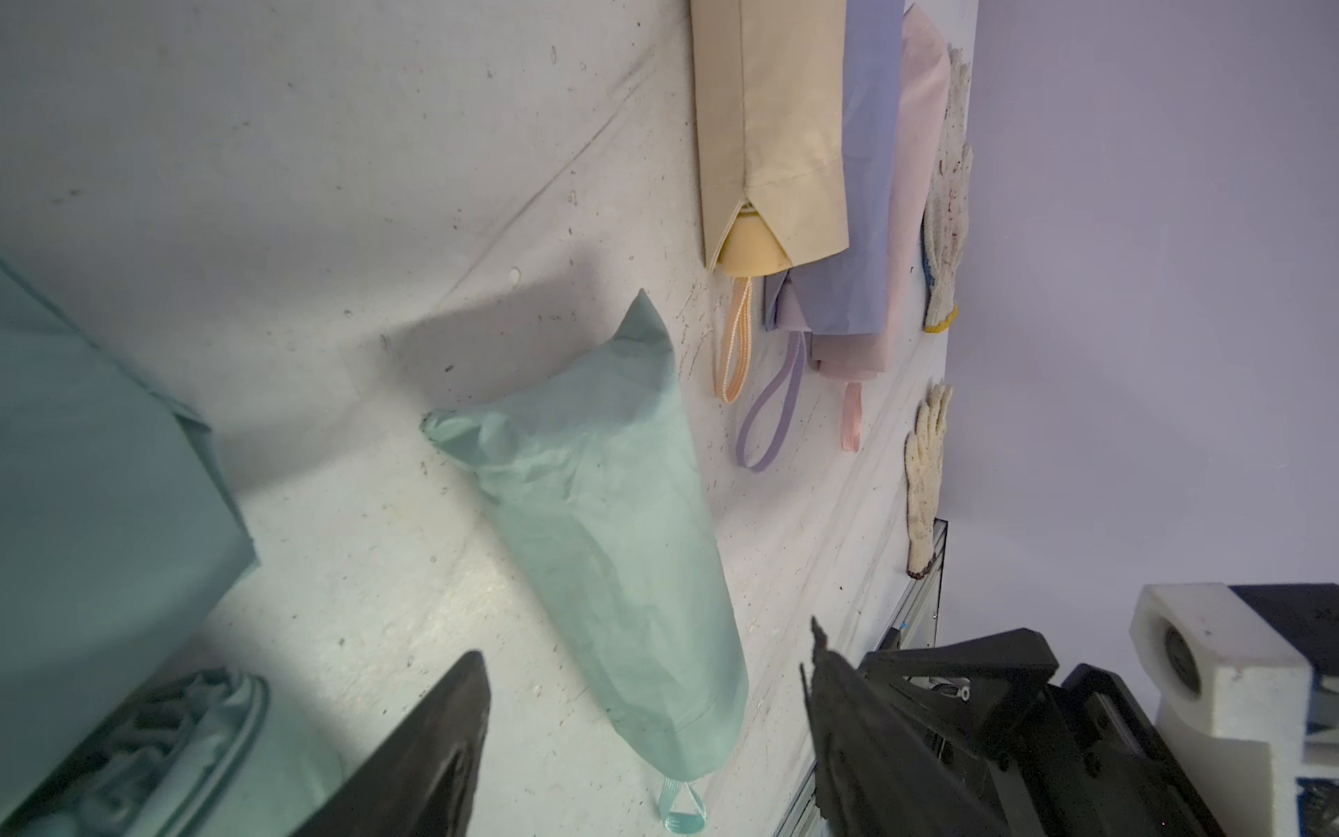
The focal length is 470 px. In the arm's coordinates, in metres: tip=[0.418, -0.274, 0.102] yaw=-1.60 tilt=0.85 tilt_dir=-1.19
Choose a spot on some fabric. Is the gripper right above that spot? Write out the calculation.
Fabric: at (123, 533)
Going straight down, the gripper lands at: (477, 550)
Error right in the image: about -0.071 m
Error up in the image: about 0.033 m
Image right, in the arm's axes = (cos(yaw), sin(yaw)) = (cos(-1.60), sin(-1.60)) = (-0.029, -1.000)
Image up, in the arm's axes = (-sin(yaw), cos(yaw)) = (1.000, -0.029)
Move = error right * image right + error up * image up = -0.071 * (-0.029, -1.000) + 0.033 * (1.000, -0.029) = (0.035, 0.070) m
Goal = tip + move = (0.418, -0.274) + (0.035, 0.070) = (0.453, -0.204) m
Distance to move = sqrt(0.035^2 + 0.070^2) = 0.078 m
Lined up (within 0.02 m)? 0.078 >= 0.02, so no
